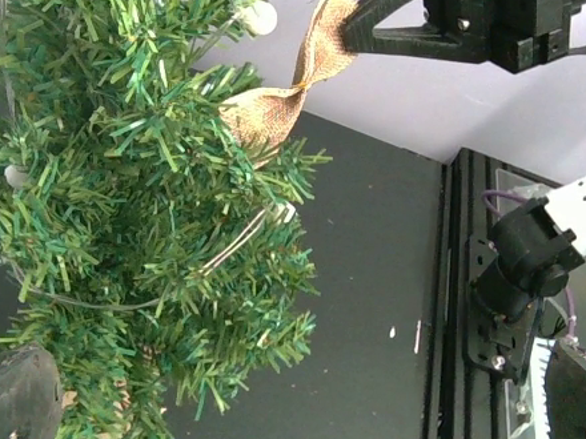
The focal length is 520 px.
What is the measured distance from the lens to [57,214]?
214mm

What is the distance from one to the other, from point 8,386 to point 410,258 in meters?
0.61

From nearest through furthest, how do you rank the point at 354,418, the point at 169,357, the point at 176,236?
the point at 176,236, the point at 169,357, the point at 354,418

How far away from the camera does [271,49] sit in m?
0.83

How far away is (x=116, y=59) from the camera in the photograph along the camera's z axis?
0.600 feet

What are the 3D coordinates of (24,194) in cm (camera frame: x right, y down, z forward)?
(-10.3, -1.0, 20.2)

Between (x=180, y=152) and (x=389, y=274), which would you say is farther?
(x=389, y=274)

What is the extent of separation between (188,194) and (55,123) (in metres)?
0.06

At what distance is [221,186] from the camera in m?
0.23

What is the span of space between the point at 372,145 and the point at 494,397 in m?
0.40

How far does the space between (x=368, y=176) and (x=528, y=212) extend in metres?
0.26

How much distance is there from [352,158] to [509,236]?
0.28m

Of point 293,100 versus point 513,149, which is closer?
point 293,100

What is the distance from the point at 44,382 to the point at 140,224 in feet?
0.51

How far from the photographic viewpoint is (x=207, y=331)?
261 millimetres

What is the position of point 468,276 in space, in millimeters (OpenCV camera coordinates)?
(218, 70, 649)

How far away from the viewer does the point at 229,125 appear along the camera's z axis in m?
0.24

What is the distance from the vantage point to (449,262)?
2.211 ft

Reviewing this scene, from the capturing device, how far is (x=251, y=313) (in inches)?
10.38

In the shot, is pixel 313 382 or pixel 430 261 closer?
pixel 313 382

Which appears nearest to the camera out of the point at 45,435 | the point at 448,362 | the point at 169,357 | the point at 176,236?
the point at 45,435

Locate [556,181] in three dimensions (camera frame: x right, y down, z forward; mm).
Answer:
(443, -64, 867)

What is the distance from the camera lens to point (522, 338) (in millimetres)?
604
